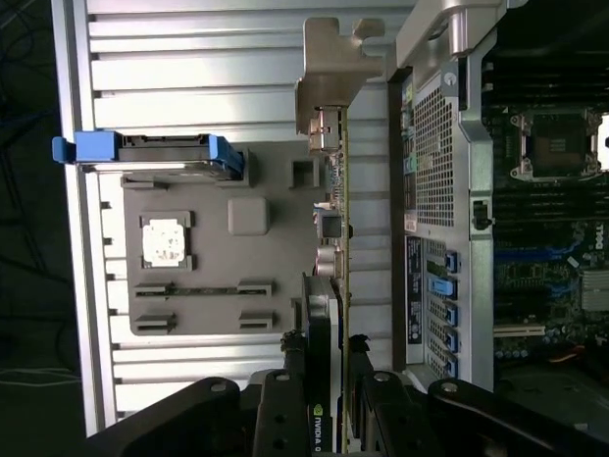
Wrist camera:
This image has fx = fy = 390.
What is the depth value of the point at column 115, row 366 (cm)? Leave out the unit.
43.4
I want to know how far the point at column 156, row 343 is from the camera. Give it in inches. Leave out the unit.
17.1
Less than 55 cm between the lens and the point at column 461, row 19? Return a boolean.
true
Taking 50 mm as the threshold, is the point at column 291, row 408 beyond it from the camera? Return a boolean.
true
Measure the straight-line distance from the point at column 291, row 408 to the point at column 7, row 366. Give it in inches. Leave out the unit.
64.2
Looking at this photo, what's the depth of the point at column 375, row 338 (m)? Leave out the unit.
0.435
